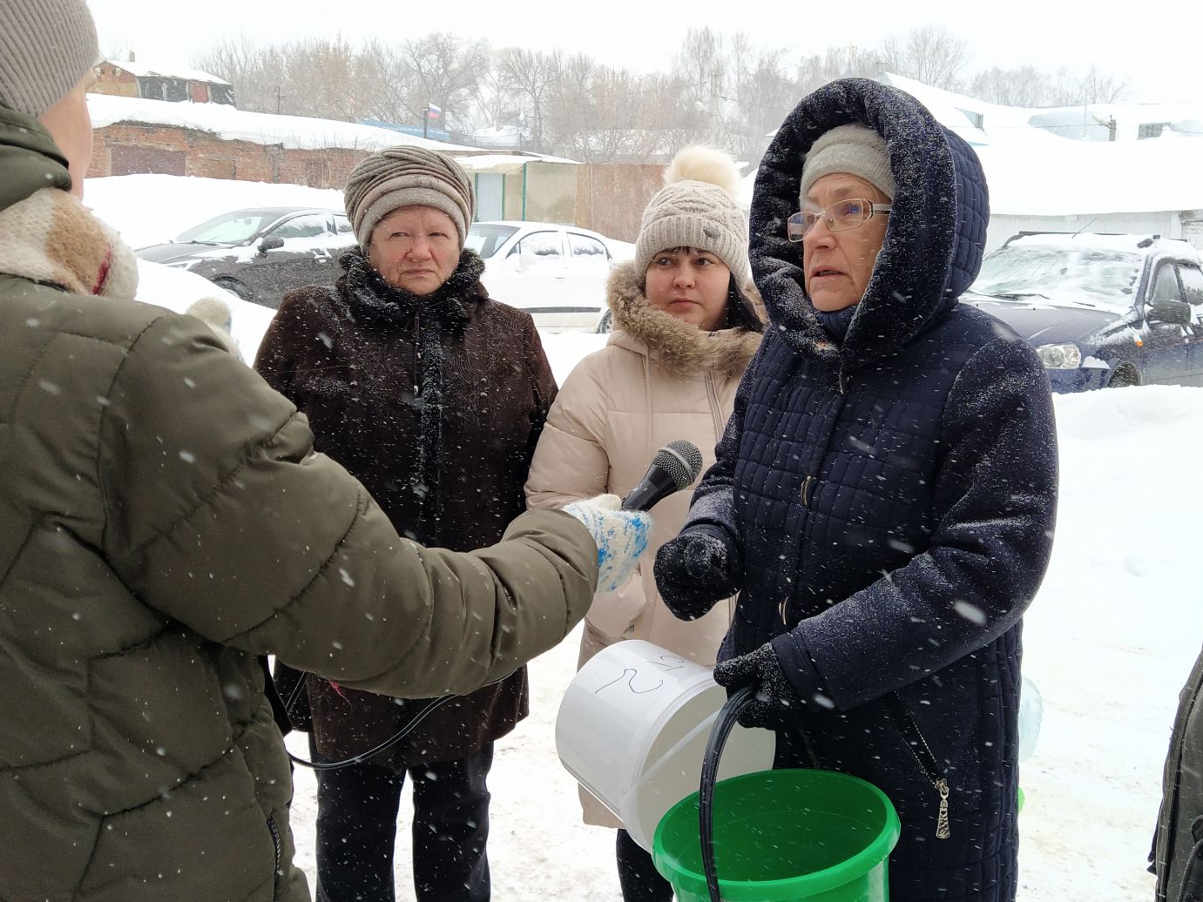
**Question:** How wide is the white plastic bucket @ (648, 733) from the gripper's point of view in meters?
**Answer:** Close to 0.23 m.

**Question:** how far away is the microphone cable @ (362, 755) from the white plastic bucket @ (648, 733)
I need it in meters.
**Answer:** I'd say 0.47 m.

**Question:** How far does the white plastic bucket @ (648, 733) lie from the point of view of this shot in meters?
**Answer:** Around 1.39 m.

